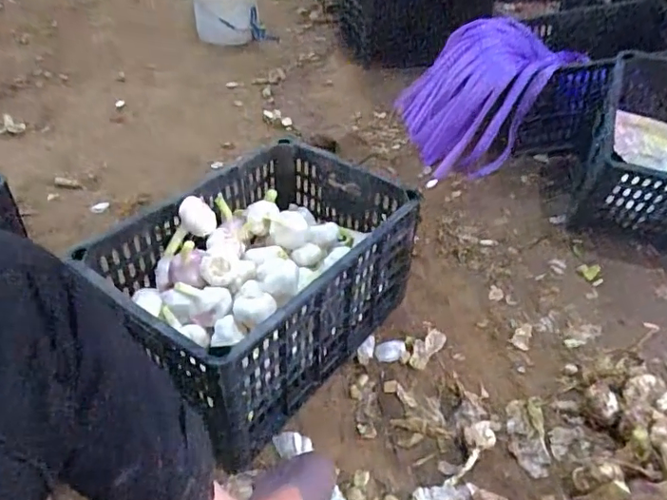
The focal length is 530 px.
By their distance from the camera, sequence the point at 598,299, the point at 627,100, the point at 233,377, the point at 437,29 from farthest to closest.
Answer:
the point at 437,29
the point at 627,100
the point at 598,299
the point at 233,377

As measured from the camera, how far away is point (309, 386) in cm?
80.7

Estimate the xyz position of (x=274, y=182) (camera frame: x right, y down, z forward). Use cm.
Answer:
(-11.1, -12.7, 99.3)

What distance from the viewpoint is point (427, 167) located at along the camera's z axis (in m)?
1.307

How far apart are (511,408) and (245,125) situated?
1.080m

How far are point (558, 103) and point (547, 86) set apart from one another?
4.5cm

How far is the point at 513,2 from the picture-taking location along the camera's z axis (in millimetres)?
2099

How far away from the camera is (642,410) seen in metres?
0.754

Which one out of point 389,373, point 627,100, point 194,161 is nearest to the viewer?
point 389,373

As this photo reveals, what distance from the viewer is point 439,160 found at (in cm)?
131.4

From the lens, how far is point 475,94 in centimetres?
128.7

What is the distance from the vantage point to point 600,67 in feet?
3.791

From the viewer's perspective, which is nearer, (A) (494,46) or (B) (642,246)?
(B) (642,246)

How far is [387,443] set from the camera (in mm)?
766

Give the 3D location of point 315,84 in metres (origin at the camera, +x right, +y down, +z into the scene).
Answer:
(-0.060, -0.568, 1.825)

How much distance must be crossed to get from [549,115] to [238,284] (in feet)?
2.727

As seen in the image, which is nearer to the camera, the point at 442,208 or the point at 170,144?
the point at 442,208

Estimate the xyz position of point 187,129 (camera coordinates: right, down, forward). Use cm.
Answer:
(-44.7, -36.9, 163.5)

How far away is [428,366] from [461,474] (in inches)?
7.32

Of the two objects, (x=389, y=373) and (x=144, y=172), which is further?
(x=144, y=172)

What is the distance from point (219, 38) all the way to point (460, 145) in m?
1.282

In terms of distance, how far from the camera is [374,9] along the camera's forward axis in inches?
71.03

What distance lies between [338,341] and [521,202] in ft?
1.847
